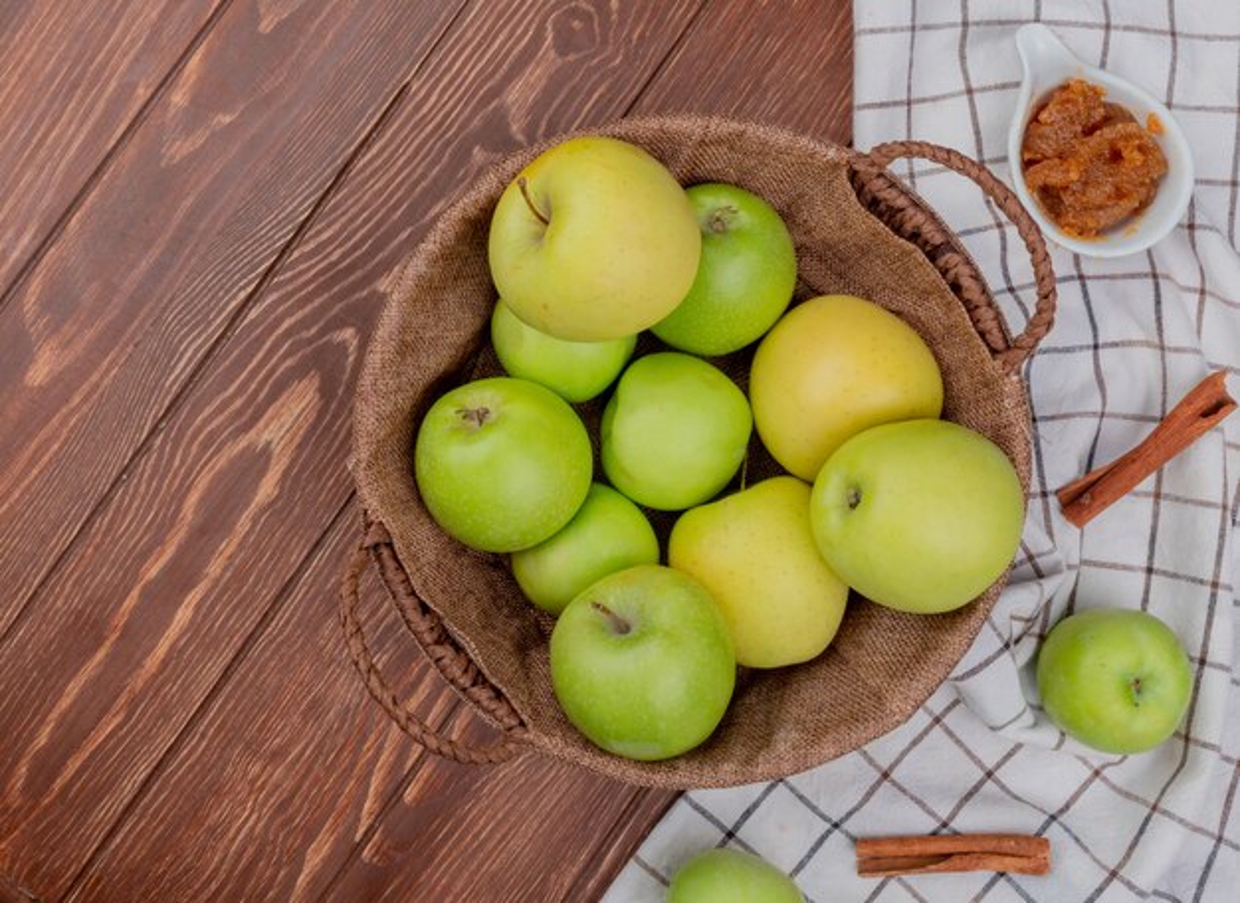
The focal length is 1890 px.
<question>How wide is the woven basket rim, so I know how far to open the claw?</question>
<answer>Best guess: 279 millimetres.</answer>
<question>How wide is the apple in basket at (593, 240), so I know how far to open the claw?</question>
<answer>Best guess: 78 millimetres.</answer>
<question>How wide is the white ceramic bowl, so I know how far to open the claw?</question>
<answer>Best guess: 74 millimetres.</answer>
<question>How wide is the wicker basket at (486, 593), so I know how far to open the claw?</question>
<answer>Best guess: 286 millimetres.</answer>
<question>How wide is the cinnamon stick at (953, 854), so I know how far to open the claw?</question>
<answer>Best guess: 16 millimetres.</answer>
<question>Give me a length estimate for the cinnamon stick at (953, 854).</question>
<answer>I'd guess 87 millimetres.</answer>
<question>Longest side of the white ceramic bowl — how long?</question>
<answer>Maybe 111 millimetres.</answer>
